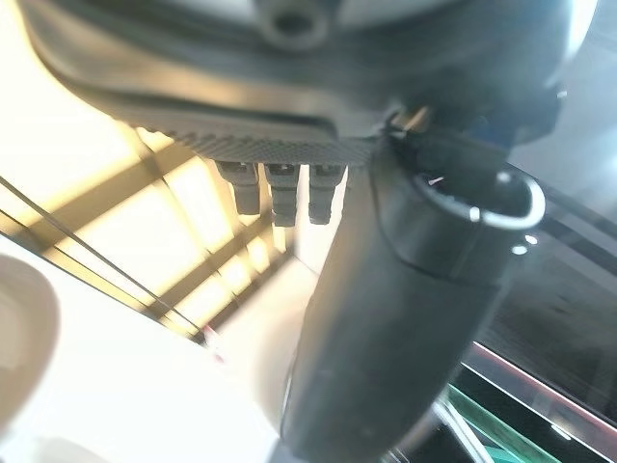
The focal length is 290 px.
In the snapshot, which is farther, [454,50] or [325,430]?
[325,430]

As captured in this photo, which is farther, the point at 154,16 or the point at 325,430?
the point at 325,430

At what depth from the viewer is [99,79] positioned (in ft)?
0.17

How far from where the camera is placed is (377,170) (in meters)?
0.06

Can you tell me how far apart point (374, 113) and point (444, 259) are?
0.03 m

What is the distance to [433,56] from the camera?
52 mm

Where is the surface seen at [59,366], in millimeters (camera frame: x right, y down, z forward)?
(-293, 135, 325)

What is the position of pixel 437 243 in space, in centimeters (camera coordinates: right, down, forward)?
(2.3, 0.0, 5.8)

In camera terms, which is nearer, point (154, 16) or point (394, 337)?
point (154, 16)

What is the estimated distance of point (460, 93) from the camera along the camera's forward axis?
57 millimetres

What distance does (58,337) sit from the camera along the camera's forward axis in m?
0.23

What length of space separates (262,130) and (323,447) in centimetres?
10.0

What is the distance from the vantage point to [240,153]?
7.3 centimetres

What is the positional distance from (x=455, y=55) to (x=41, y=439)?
35.2 cm

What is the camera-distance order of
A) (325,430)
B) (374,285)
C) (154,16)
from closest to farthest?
(154,16)
(374,285)
(325,430)

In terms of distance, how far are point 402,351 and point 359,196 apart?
0.04 meters

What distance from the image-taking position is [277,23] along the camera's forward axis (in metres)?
0.05

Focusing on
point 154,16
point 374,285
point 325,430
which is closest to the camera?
point 154,16

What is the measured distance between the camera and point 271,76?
0.177ft

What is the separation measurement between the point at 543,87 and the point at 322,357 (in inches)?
3.17

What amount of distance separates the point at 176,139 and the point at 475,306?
0.08 metres

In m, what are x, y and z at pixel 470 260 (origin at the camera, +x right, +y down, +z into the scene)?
(0.030, 0.003, 0.060)

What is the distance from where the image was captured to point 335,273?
3.09 inches
